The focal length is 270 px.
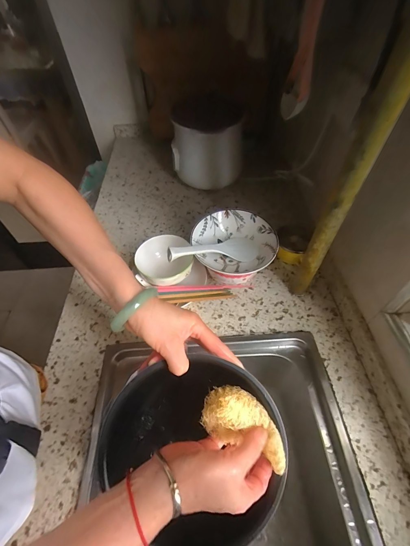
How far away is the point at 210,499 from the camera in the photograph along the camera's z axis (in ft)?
0.753

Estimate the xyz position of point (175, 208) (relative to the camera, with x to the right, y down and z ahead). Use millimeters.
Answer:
(-84, -188, 771)

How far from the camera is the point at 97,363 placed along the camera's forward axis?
0.493m

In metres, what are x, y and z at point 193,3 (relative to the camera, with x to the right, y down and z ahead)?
(-0.034, -0.788, 0.777)

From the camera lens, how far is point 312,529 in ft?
1.506

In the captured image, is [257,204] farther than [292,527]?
Yes

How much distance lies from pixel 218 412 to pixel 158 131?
3.028ft

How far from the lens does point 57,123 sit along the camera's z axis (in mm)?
1869

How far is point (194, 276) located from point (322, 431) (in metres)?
0.365

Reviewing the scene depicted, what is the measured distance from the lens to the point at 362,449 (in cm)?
40.4

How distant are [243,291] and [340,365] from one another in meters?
0.231

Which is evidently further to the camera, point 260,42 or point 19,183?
point 260,42

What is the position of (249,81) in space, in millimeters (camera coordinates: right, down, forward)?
(117, -502, 694)

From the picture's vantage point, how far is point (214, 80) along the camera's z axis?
2.801ft

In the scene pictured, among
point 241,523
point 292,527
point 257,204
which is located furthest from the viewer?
point 257,204

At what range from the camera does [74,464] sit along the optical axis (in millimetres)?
400

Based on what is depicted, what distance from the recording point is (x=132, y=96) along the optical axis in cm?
94.3

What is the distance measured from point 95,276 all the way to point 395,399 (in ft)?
1.553

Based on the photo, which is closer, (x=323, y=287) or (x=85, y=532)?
(x=85, y=532)

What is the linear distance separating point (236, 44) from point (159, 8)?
305mm

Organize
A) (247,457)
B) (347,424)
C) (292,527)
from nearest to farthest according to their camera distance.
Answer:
(247,457) → (347,424) → (292,527)

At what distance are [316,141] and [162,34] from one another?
0.556 meters

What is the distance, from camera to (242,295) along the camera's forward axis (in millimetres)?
580
